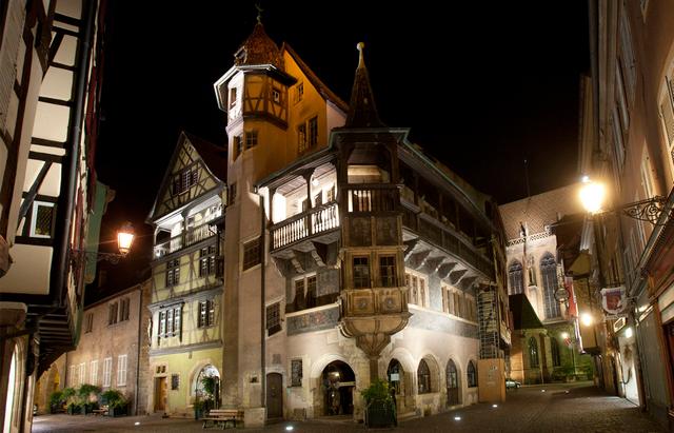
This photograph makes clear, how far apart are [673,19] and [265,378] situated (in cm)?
1888

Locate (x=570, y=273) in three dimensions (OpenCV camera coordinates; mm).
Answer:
(13850, 3376, 34719)

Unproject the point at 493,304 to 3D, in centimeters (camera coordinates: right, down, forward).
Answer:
(845, 478, 3159)

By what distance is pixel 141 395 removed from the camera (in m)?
31.7

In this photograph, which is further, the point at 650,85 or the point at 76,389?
the point at 76,389

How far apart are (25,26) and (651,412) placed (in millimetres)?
18382

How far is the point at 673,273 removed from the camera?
398 inches

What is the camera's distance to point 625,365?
24672 mm

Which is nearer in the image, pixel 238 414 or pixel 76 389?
pixel 238 414

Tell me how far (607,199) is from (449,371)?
393 inches

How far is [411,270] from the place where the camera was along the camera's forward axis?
22969 millimetres

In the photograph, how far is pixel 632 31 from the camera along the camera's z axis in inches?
440

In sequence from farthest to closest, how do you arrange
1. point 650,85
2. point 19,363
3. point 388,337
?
point 388,337
point 19,363
point 650,85

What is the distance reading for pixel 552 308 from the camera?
2370 inches

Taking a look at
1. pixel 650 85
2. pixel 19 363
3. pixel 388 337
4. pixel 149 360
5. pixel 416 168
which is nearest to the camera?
pixel 650 85

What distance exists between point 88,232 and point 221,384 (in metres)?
8.80

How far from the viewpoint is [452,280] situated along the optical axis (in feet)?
90.2

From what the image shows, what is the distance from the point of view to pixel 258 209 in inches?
966

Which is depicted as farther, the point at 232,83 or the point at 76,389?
the point at 76,389

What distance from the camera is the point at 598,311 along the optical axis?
100ft

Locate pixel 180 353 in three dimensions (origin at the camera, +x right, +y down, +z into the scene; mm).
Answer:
(-7823, 6848, 29250)

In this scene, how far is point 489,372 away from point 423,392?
755 cm

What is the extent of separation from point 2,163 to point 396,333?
15962mm
